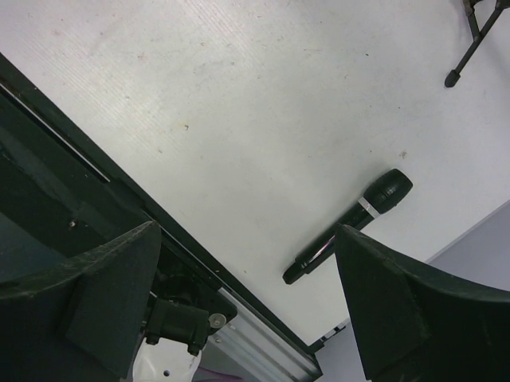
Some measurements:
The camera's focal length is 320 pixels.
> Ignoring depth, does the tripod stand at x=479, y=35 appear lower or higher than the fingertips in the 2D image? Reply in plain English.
The tripod stand at x=479, y=35 is higher in the 2D image.
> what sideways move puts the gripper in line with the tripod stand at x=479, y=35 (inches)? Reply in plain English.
Compared with the fingertips, the tripod stand at x=479, y=35 sits off to the side by 10.8 inches to the right.
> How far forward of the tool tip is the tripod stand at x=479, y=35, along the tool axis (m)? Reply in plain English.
In the pointing direction, the distance still to close between the jaws and the tripod stand at x=479, y=35 is 0.301 metres.
